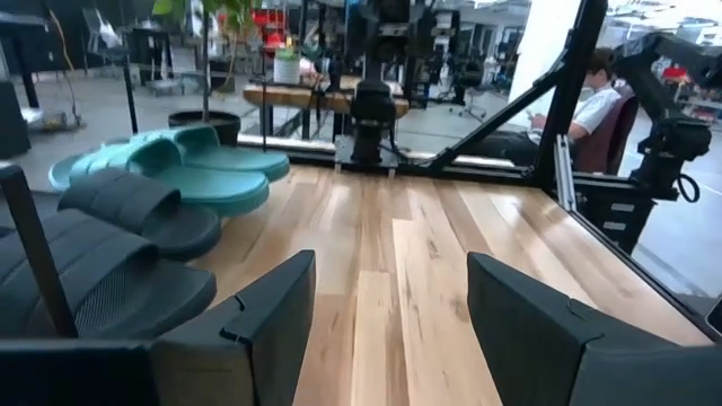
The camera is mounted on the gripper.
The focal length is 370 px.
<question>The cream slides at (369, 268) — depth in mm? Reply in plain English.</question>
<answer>I'd need a view that shows the cream slides, and this one doesn't.</answer>
